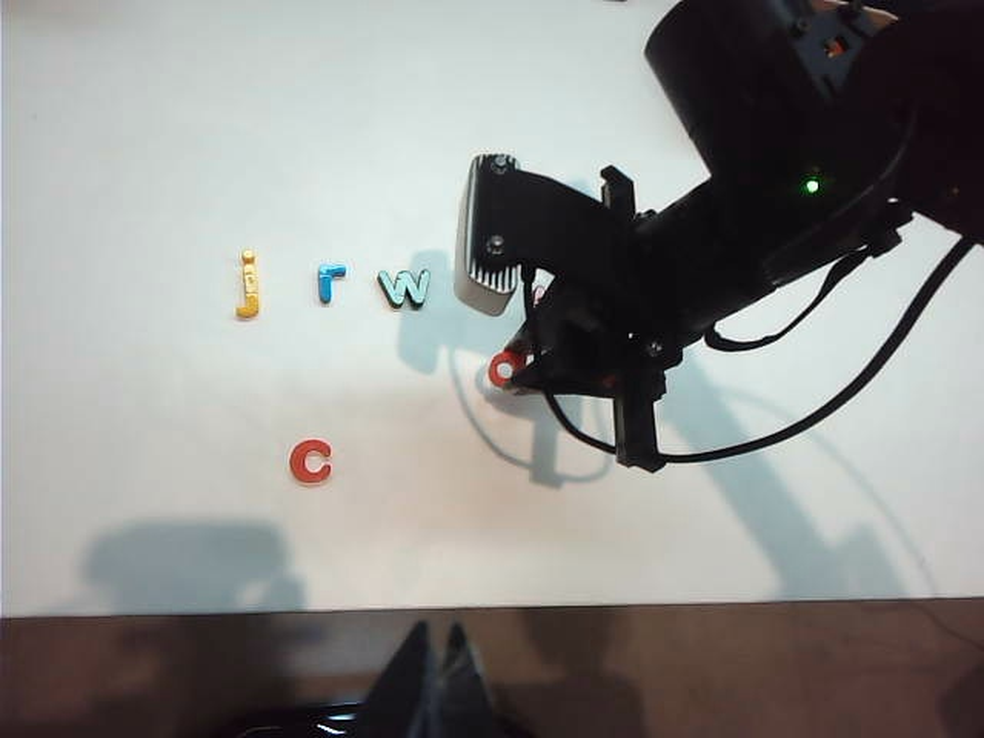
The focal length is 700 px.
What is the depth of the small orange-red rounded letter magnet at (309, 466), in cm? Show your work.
True span ≈ 2.4 cm
Edges: (308, 440), (311, 483)
Span in pixels = √((311 - 308)² + (483 - 440)²) = 43 px
Depth = focal length · true span / span in pixels = 700 · 2.4 / 43 = 39.1 cm
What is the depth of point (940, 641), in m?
1.196
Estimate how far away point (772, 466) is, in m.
0.474
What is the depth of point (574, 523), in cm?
42.6
